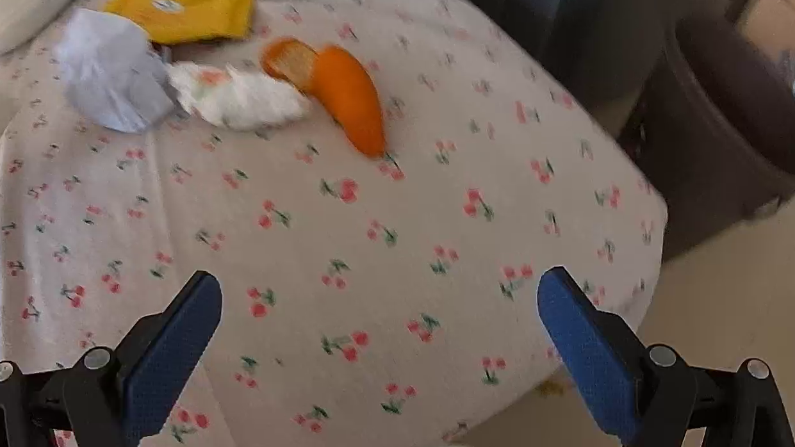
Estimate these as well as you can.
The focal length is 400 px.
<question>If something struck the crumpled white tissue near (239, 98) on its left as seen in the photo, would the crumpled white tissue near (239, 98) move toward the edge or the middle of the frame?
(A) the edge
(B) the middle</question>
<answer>B</answer>
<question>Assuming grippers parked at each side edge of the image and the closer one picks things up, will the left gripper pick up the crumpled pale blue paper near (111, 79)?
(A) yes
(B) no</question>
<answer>A</answer>
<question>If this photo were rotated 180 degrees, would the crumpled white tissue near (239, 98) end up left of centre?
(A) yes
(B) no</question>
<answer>B</answer>
